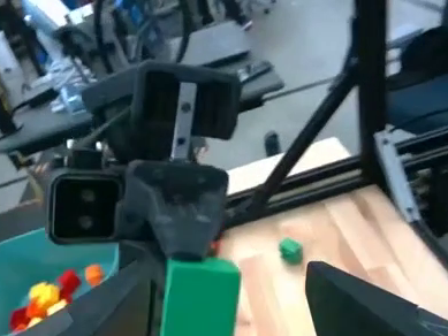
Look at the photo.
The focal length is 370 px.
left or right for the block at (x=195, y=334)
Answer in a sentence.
The lateral correction needed for the block at (x=195, y=334) is to the left.
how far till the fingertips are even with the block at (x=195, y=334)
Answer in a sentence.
The fingertips would draw even with the block at (x=195, y=334) after a forward move of 2.4 cm.
